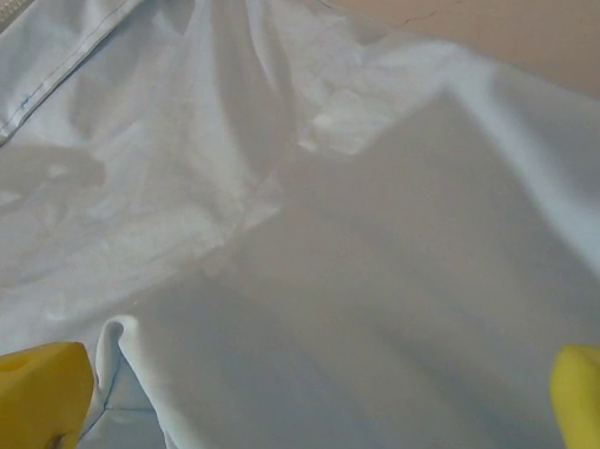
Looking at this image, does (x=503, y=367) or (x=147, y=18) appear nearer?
(x=503, y=367)

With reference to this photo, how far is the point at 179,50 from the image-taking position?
0.924ft

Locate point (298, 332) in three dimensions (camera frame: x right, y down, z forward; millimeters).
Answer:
(0, 36, 156)

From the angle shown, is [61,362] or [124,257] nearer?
[61,362]

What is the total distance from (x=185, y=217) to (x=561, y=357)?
157 mm

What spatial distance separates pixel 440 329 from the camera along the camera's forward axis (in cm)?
14.8

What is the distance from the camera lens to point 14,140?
0.275 meters

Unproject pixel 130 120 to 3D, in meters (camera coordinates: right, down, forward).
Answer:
(-0.093, -0.057, 0.254)

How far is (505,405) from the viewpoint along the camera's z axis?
0.134 meters

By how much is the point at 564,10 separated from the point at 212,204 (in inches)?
9.64

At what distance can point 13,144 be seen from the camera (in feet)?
0.899

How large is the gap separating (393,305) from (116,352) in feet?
0.279

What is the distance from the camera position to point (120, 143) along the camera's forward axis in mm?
247

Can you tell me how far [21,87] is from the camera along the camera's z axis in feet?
0.902

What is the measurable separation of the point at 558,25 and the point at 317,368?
0.247m

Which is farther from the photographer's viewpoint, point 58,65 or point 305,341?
point 58,65

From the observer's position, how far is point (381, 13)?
30.6 centimetres

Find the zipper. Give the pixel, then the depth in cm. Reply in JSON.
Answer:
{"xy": [4, 8], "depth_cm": 26.5}
